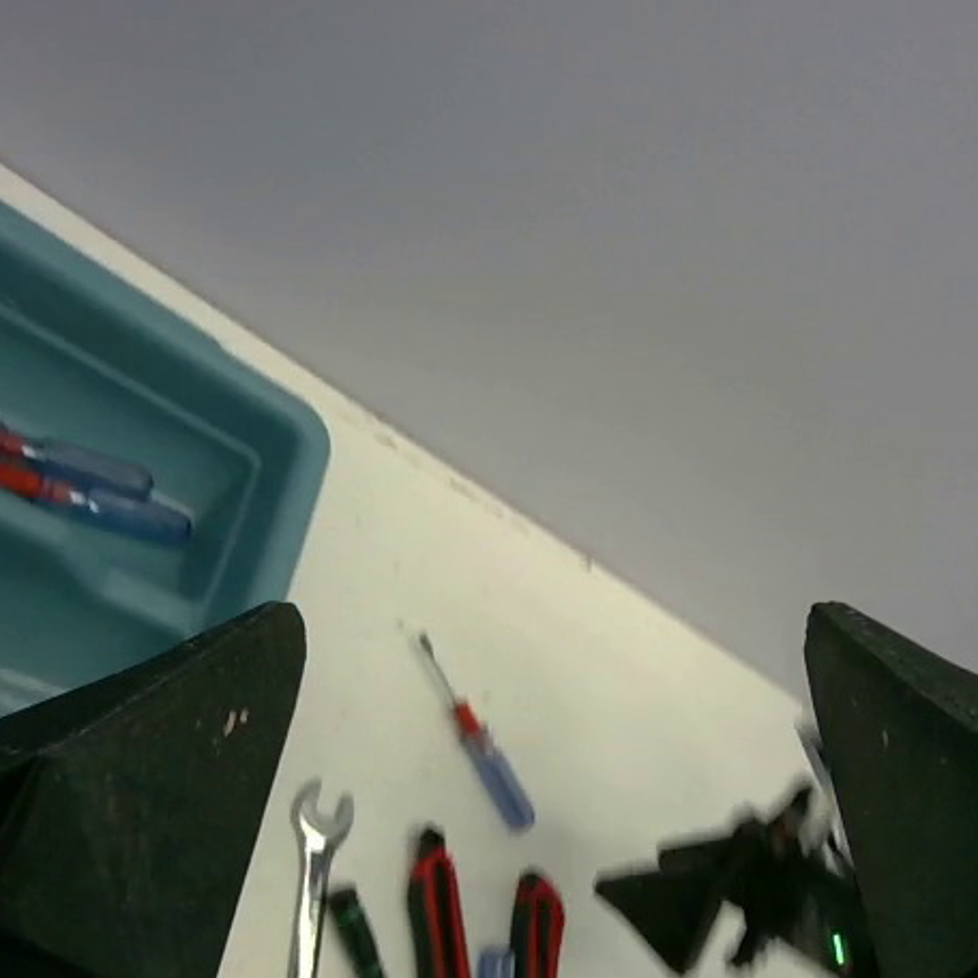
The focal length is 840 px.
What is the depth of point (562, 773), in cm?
66.2
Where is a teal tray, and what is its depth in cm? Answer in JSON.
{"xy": [24, 601], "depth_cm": 38.9}
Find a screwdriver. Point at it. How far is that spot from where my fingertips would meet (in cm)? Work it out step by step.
Where the fingertips would meet: at (551, 618), depth ≈ 14.9 cm
Screwdriver: at (500, 781), depth ≈ 59.7 cm
Ahead = object depth - fingertip depth = 59.7 - 14.9 = 44.8 cm
Right of the fingertips ≈ -5.4 cm
Down from the fingertips ≈ 16.6 cm
Distance = √(ahead² + right² + down²) = √(44.8² + (-5.4)² + 16.6²) = 48.1 cm
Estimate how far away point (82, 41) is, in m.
0.45
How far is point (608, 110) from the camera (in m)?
0.46
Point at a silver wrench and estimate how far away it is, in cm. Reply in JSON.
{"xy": [318, 835], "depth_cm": 48.7}
